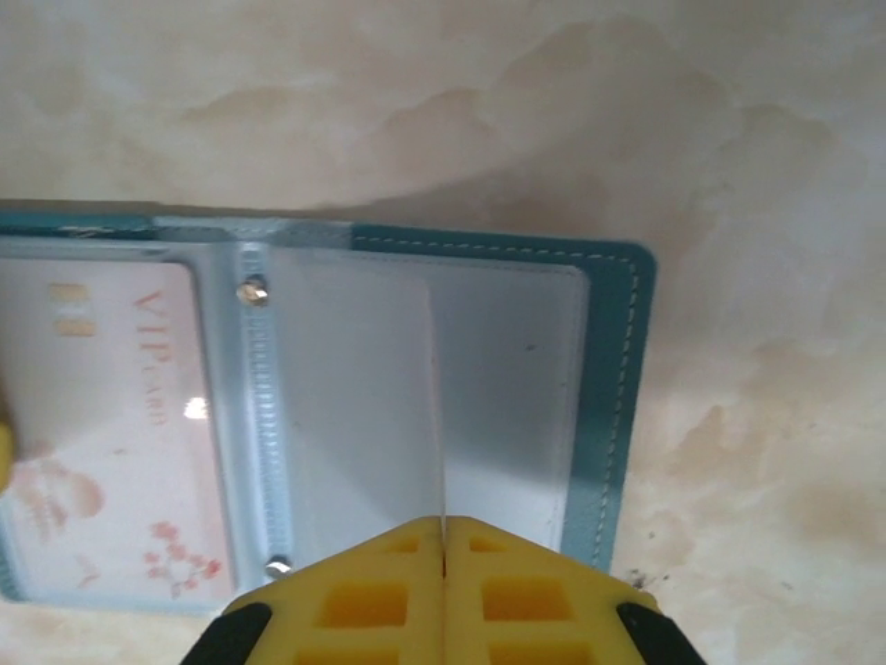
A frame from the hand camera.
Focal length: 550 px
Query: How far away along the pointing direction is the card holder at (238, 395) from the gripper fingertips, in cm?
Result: 3.7
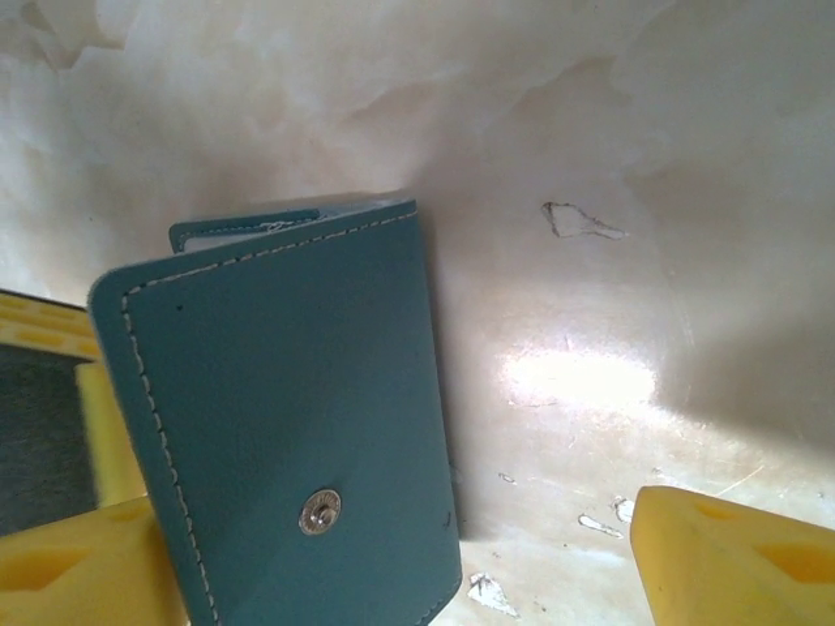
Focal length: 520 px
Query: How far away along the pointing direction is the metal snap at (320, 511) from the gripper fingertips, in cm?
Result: 0.6
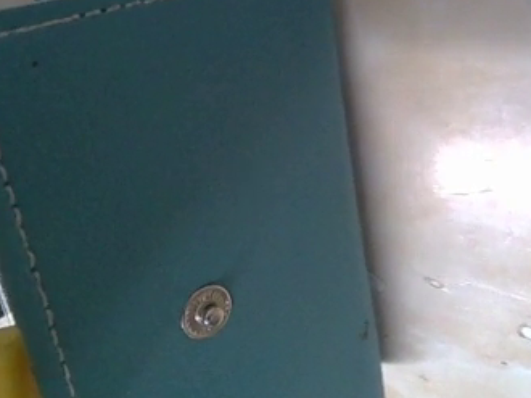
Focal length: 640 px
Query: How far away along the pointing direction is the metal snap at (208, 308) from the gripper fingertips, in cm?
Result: 1.2
